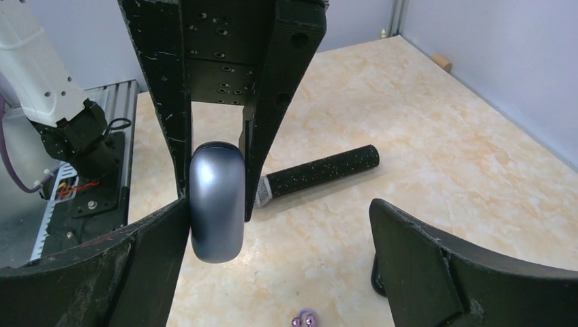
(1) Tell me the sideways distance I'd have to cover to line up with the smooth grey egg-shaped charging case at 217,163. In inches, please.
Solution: left by 1.2
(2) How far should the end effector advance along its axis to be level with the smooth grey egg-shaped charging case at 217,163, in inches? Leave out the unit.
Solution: 0.4
